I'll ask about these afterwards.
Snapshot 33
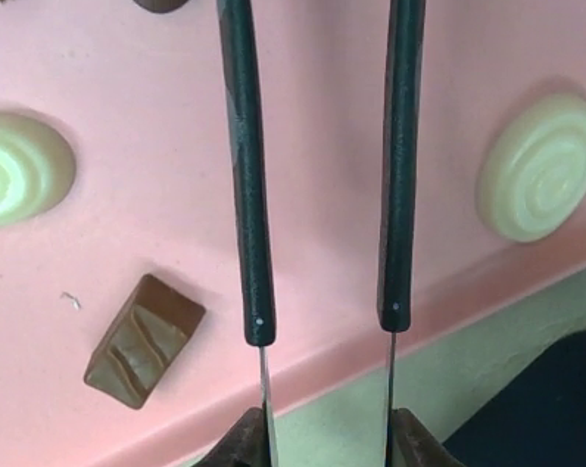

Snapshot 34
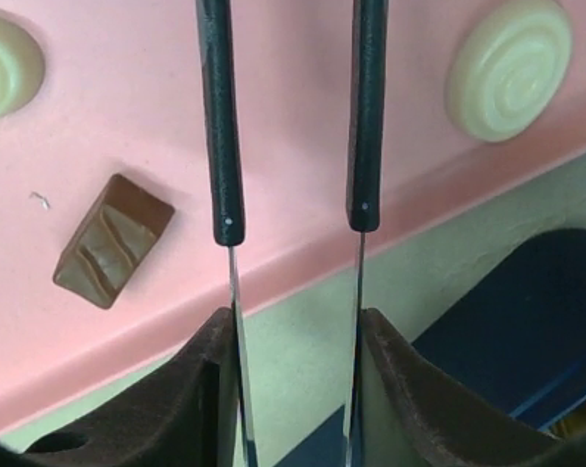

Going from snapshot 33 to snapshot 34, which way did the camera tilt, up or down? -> Down.
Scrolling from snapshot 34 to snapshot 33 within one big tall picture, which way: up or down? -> Up.
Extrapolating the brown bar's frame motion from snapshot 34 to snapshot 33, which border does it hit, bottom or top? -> Bottom.
